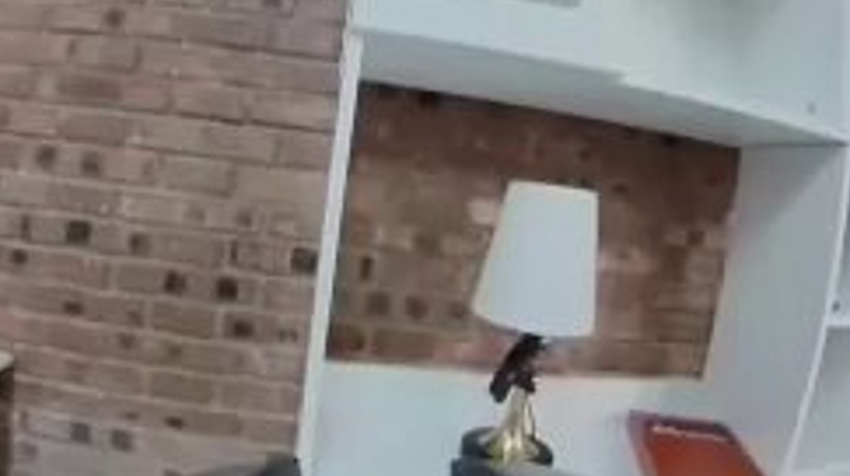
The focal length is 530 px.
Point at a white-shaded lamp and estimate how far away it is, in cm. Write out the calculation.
Pixel: (536, 281)
Opposite edges: (483, 319), (591, 327)
Size in the image = √((591 - 483)² + (327 - 319)²) = 108 px
Physical size ≈ 13.2 cm
Distance from the camera = focal length · physical size / size in the image = 530 · 13.2 / 108 = 64.8 cm
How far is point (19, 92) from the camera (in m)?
0.785
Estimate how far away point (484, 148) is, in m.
0.862
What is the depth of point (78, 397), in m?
0.822
